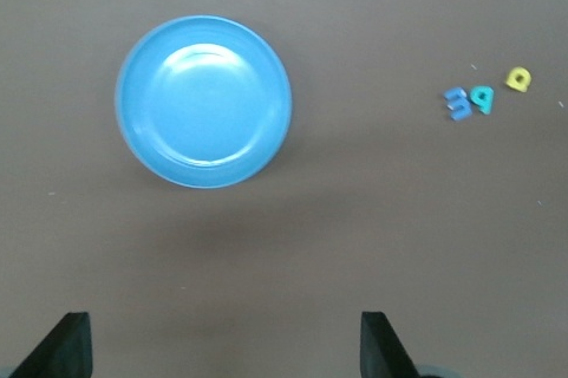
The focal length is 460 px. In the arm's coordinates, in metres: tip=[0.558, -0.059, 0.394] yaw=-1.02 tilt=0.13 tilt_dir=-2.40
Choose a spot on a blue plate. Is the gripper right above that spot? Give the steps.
Blue plate: at (203, 97)
Spot straight below the gripper: (239, 132)
Gap right in the picture ≈ -0.040 m
Gap up in the picture ≈ 0.042 m
Picture right, in the arm's axes = (cos(yaw), sin(yaw)) = (cos(-1.02), sin(-1.02)) = (0.523, -0.852)
Picture up, in the arm's axes = (-sin(yaw), cos(yaw)) = (0.852, 0.523)
Move = gap right × picture right + gap up × picture up = -0.040 × (0.523, -0.852) + 0.042 × (0.852, 0.523) = (0.015, 0.056) m
Target = tip + move = (0.558, -0.059) + (0.015, 0.056) = (0.573, -0.003) m
Distance to move = √(0.015² + 0.056²) = 0.058 m
Lined up (within 0.02 m)? 0.058 ≥ 0.02, so no
